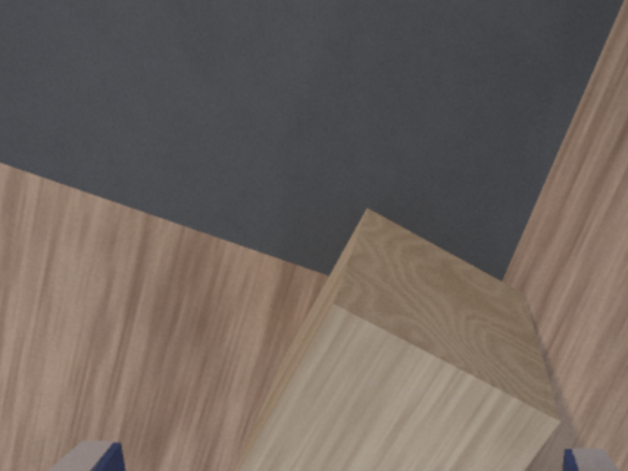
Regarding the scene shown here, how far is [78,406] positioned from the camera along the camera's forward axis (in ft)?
0.496

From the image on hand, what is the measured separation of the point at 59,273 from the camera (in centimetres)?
14.2

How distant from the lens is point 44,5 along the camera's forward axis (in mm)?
128

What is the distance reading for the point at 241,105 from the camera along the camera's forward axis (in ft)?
0.417

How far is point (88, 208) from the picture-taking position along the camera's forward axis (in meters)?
0.137

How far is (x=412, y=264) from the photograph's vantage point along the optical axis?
0.114m

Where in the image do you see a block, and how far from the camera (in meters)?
(397, 411), 0.092 meters

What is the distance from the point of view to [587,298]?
127 millimetres

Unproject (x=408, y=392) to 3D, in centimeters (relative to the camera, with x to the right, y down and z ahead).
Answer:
(1.2, 2.0, 9.1)

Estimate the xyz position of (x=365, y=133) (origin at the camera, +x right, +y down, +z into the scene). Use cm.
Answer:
(0.9, -1.7, 12.5)

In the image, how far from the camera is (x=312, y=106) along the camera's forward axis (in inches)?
4.93
